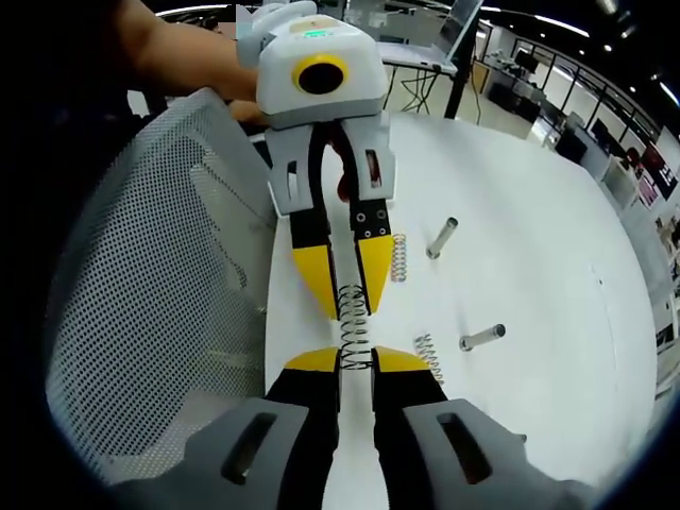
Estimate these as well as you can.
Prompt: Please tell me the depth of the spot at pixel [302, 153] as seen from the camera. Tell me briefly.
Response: From the viewpoint of this photo, the spot at pixel [302, 153] is 12.9 centimeters away.

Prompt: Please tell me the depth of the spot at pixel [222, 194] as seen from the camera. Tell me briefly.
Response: From the viewpoint of this photo, the spot at pixel [222, 194] is 22.4 centimeters away.

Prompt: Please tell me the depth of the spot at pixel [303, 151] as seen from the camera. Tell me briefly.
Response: From the viewpoint of this photo, the spot at pixel [303, 151] is 12.9 centimeters away.

